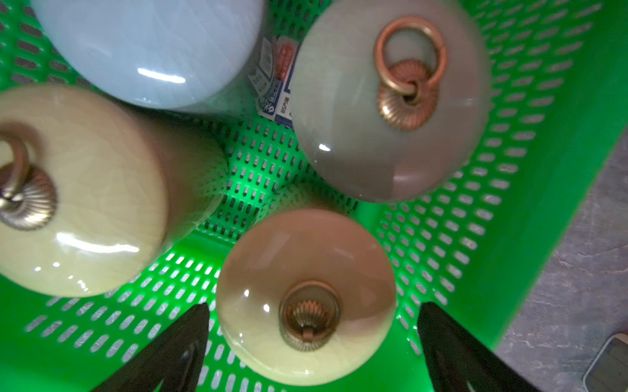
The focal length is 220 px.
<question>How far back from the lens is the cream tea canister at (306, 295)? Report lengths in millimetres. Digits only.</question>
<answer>83</answer>
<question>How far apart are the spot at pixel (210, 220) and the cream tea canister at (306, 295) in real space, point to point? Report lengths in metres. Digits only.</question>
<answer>0.124</answer>
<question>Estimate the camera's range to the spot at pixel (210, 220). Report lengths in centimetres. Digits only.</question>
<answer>17.8</answer>
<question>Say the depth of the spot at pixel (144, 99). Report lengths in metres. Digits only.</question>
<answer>0.081</answer>
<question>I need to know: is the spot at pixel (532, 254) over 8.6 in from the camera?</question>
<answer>no</answer>
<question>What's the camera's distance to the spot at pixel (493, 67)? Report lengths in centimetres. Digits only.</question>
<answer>12.2</answer>
